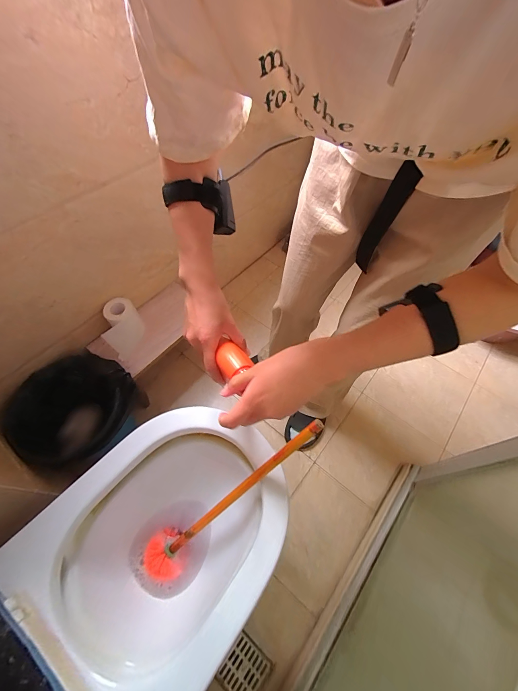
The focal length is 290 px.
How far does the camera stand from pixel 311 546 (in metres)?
0.81

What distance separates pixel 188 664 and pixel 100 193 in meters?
0.85

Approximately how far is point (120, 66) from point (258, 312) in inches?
34.52

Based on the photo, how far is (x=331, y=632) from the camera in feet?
2.14

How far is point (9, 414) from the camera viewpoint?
71.8 centimetres

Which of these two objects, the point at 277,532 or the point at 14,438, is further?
the point at 14,438

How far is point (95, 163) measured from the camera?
0.60m

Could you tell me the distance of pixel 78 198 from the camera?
24.16 inches

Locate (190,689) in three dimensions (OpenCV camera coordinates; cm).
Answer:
(-8.8, 44.2, 37.5)

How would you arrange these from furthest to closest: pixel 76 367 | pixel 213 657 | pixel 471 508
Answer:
pixel 76 367
pixel 471 508
pixel 213 657

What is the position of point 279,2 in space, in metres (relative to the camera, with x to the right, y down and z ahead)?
(0.014, -0.228, 0.194)

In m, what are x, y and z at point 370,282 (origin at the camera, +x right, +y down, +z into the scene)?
(0.202, -0.114, 0.528)

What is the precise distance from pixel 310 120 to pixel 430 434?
1022mm

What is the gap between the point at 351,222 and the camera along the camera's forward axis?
1.543 feet

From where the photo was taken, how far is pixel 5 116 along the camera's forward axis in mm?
460

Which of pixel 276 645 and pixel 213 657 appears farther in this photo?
pixel 276 645

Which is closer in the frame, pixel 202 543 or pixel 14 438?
pixel 202 543

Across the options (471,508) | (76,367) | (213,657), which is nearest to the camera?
(213,657)

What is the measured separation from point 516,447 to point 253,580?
0.50 meters

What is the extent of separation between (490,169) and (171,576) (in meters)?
0.78

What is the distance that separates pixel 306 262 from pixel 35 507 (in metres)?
0.74

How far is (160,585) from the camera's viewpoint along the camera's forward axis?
57.7 cm

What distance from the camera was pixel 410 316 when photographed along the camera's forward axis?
0.927 feet
